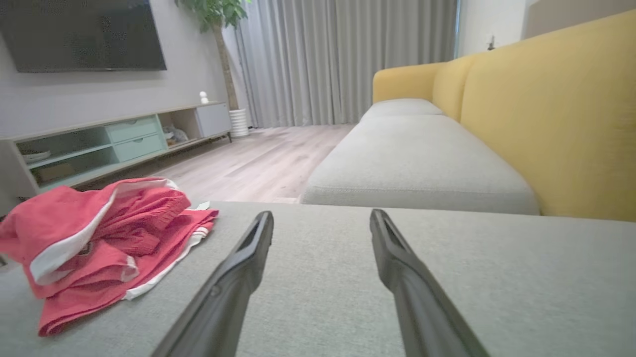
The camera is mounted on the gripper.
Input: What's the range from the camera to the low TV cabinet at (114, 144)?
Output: 178.2 centimeters.
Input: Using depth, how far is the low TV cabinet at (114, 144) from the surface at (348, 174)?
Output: 198.8 centimeters.
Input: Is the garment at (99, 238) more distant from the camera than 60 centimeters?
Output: No.
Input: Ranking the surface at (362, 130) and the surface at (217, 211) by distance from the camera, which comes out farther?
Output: The surface at (362, 130).
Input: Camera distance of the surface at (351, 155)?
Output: 76.5 centimeters.
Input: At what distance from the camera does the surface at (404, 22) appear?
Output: 293.0 centimeters.
